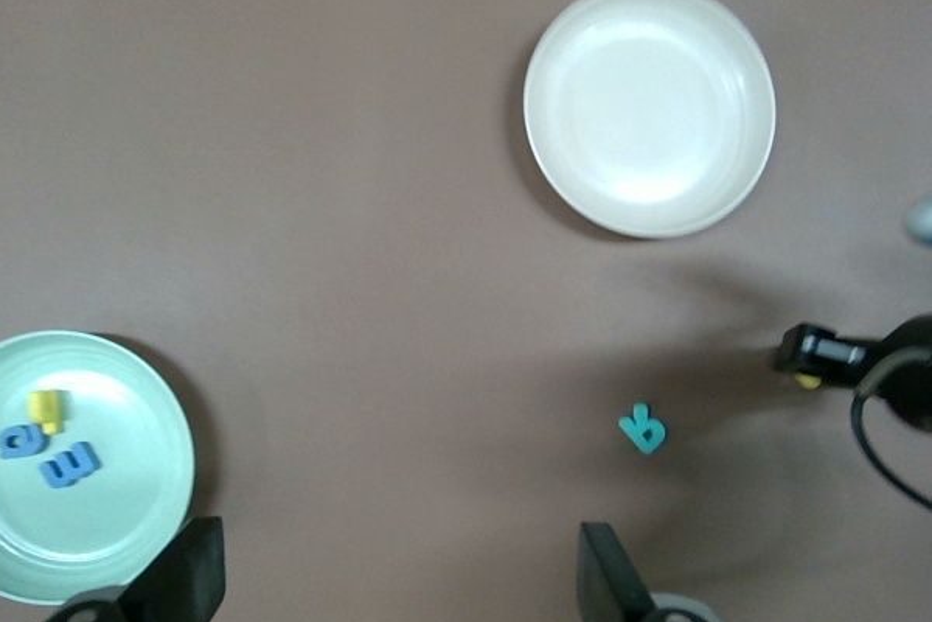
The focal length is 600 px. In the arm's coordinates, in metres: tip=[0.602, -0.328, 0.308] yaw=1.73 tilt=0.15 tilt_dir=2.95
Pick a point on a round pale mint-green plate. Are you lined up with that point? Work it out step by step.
Round pale mint-green plate: pixel (42, 543)
Spot straight below the gripper: (406, 425)
Error right in the image ≈ -0.278 m
Error up in the image ≈ -0.084 m
Image right, in the arm's axes = (cos(yaw), sin(yaw)) = (cos(1.73), sin(1.73)) = (-0.159, 0.987)
Image up, in the arm's axes = (-sin(yaw), cos(yaw)) = (-0.987, -0.159)
Move = error right × image right + error up × image up = -0.278 × (-0.159, 0.987) + (-0.084) × (-0.987, -0.159) = (0.127, -0.261) m
New position = tip + move = (0.602, -0.328) + (0.127, -0.261) = (0.729, -0.589) m
Length of the move = √(0.127² + (-0.261)²) = 0.290 m
Lined up (within 0.02 m)? 0.290 ≥ 0.02, so no
